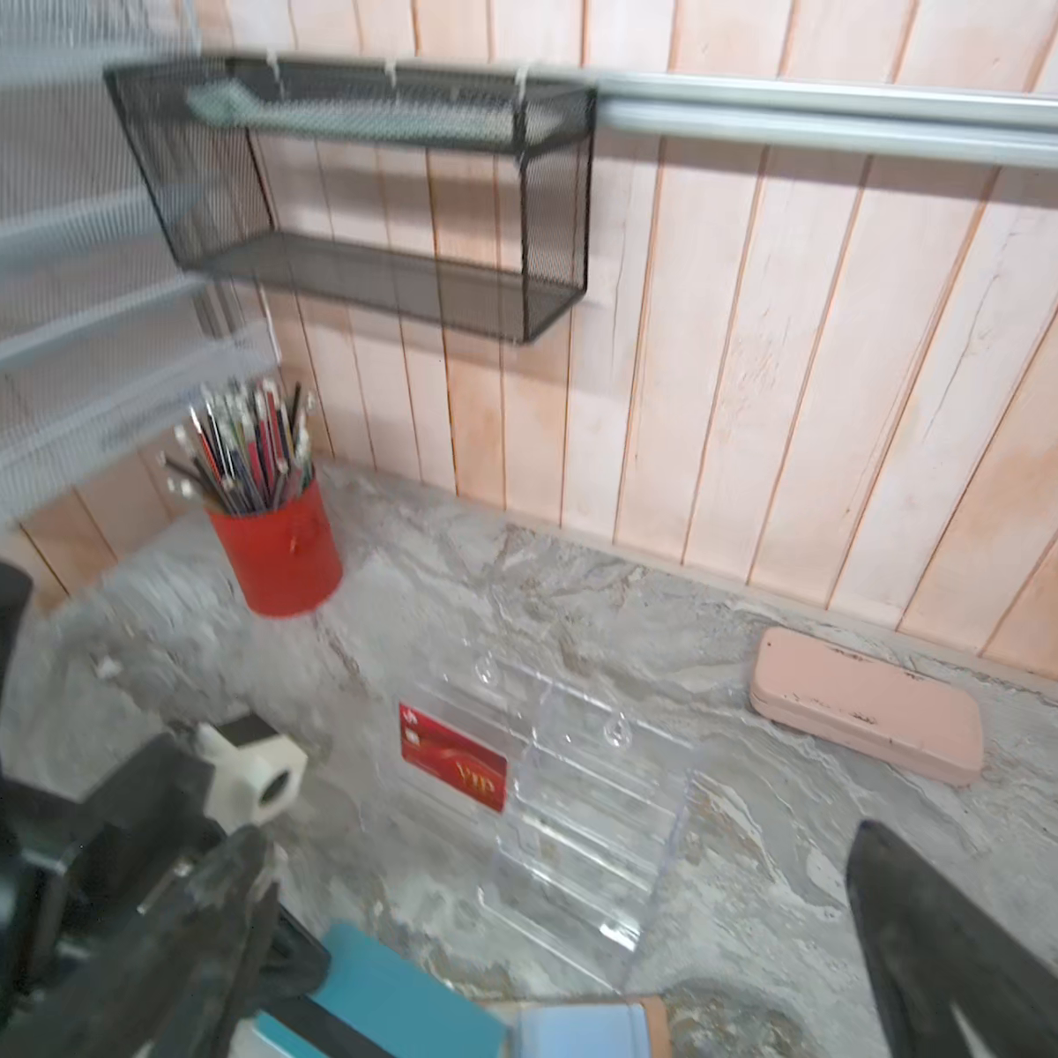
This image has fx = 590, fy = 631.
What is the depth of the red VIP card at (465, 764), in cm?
41.2
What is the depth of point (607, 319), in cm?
53.0
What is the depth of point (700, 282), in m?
0.48
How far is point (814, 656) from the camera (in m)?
0.50
